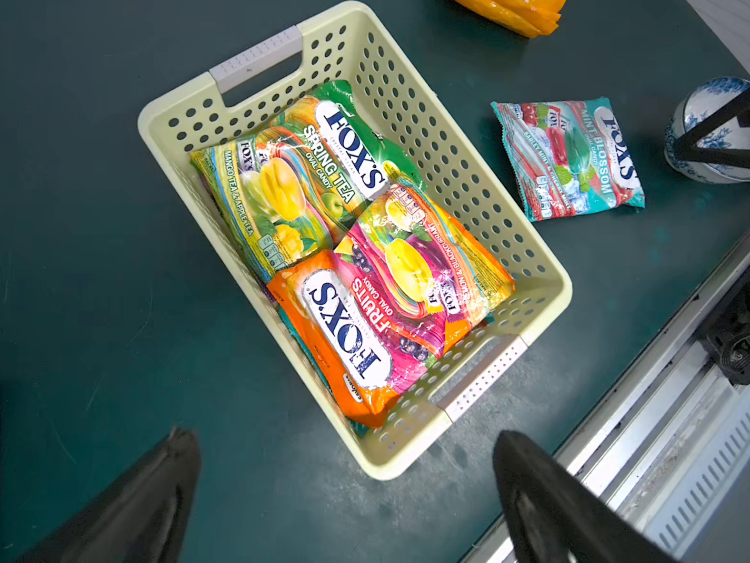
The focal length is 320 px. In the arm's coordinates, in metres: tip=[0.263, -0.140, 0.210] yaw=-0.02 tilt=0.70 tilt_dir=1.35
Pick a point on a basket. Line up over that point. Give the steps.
Basket: at (347, 47)
Spot straight below the gripper: (318, 391)
Gap right in the picture ≈ 0.024 m
Gap up in the picture ≈ 0.277 m
Picture right, in the arm's axes = (cos(yaw), sin(yaw)) = (cos(-0.02), sin(-0.02)) = (1.000, -0.020)
Picture up, in the arm's axes = (-sin(yaw), cos(yaw)) = (0.020, 1.000)
Move = gap right * picture right + gap up * picture up = 0.024 * (1.000, -0.020) + 0.277 * (0.020, 1.000) = (0.030, 0.277) m
Target = tip + move = (0.263, -0.140) + (0.030, 0.277) = (0.293, 0.137) m
Length of the move = sqrt(0.030^2 + 0.277^2) = 0.279 m
Already lined up (within 0.02 m)? 0.279 >= 0.02, so no
